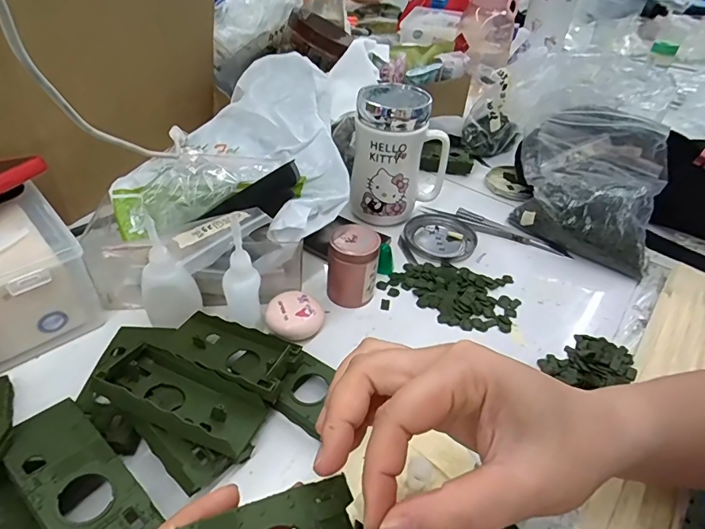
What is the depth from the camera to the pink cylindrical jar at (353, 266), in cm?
42.0
